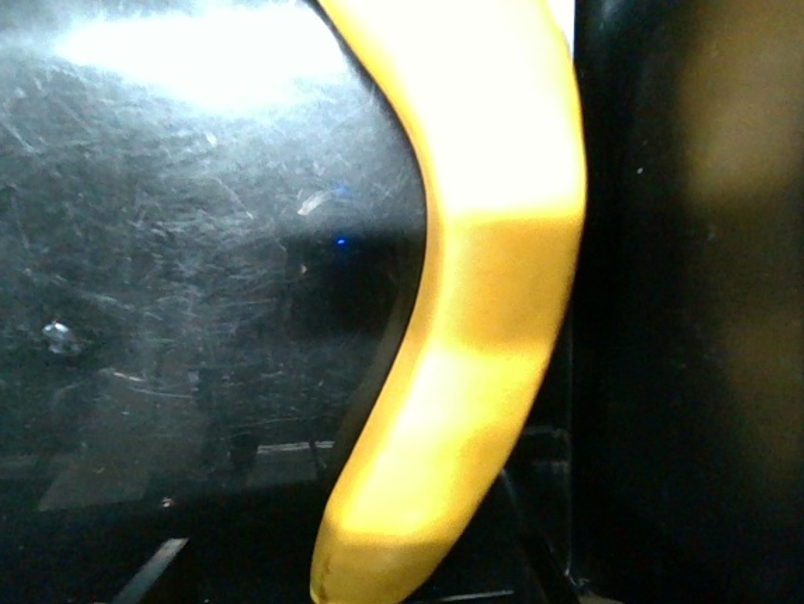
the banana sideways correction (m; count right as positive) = +0.03
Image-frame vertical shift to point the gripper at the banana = up
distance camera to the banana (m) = 0.11
